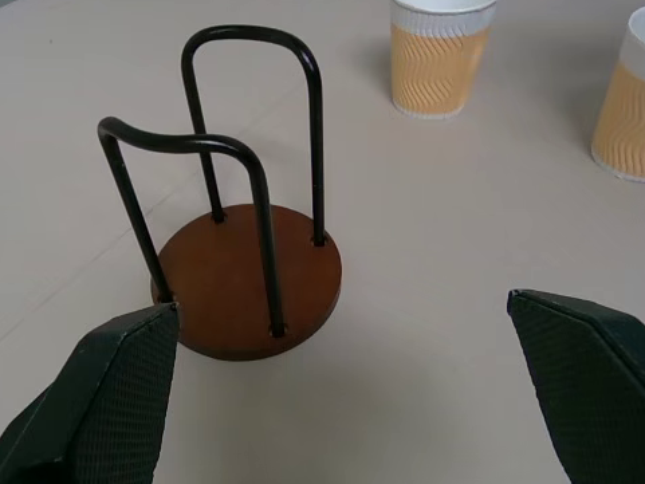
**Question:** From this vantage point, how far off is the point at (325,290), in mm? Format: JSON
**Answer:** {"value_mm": 276}

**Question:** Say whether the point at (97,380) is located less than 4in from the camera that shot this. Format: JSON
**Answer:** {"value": true}

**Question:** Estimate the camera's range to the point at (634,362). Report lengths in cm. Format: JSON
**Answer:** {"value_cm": 7.2}

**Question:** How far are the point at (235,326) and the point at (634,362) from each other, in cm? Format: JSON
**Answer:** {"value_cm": 20.7}

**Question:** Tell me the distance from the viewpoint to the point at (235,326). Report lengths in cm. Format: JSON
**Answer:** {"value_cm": 25.9}

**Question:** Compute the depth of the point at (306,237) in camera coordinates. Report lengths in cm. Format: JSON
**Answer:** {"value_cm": 30.2}

